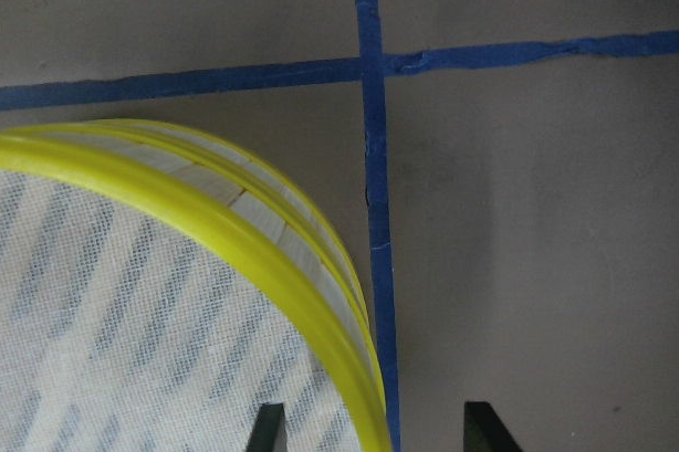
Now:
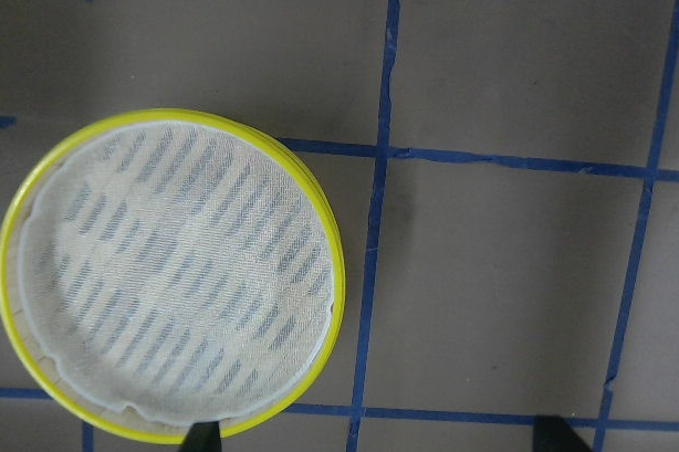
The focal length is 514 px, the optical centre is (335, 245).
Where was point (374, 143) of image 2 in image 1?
[354, 52]
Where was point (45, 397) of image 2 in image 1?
out of view
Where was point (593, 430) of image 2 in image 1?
out of view
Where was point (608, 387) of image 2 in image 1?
out of view
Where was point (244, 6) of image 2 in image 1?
out of view
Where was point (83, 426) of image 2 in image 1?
out of view
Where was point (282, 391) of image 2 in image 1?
out of view
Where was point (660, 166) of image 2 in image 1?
out of view
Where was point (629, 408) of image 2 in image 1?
out of view
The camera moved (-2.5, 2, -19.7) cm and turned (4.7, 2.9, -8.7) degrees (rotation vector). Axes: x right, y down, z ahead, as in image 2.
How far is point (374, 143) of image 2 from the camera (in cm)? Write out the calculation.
Match in image 1: (354, 52)
Lens distortion: small
Corrected for the turn = (354, 52) rotated by (-4.7, -2.9, 8.7) degrees = (353, 102)
Parallax in y = 102 - 143 = -41 px
Pixels from centre = 102 - 245 = -143 px
Depth = (focal length * move down - pixels from centre * move ahead) / parallax = (514 * 2 - (-143) * (-19.7)) / (-41) = (1028 - 2817.1) / (-41) = -1789.1 / (-41) = 43.6 cm
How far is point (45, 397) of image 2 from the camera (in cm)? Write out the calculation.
Match in image 1: out of view, so can't triangulate
Estimated depth ≈ 46.6 cm
